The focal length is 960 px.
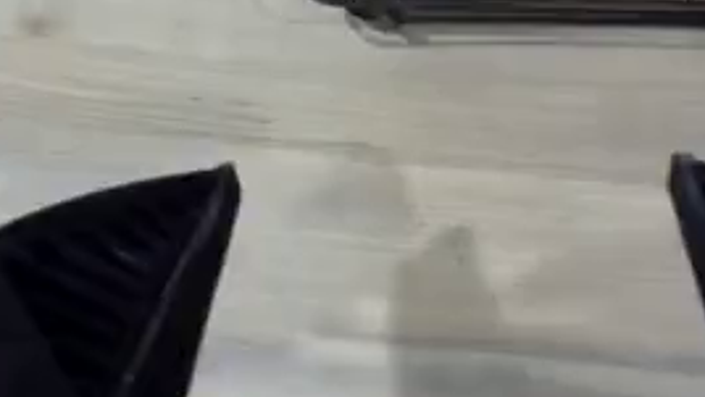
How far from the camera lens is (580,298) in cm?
47.2

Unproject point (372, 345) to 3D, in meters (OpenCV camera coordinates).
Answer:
(0.011, 0.071, 0.482)

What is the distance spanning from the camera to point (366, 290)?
48.4 cm

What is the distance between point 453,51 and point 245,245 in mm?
144

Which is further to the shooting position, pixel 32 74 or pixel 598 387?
pixel 32 74

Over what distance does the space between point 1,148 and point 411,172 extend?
0.211 metres

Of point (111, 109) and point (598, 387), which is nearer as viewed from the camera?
point (598, 387)

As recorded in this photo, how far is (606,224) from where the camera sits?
18.64 inches

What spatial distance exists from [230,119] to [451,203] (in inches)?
4.77

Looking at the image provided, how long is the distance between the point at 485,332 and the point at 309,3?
0.626 feet

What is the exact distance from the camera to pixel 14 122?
512 millimetres

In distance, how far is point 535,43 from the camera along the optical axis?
48.5 centimetres

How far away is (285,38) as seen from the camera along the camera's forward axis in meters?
0.501

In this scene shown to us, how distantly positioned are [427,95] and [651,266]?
0.461 ft

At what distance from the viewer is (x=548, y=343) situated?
472 millimetres

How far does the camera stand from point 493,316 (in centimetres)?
47.6

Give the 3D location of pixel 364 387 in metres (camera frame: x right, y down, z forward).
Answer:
(0.007, 0.091, 0.480)

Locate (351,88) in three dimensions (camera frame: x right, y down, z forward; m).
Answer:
(0.000, -0.057, 0.494)

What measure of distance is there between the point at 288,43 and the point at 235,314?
0.457ft

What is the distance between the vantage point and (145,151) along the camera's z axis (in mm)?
503
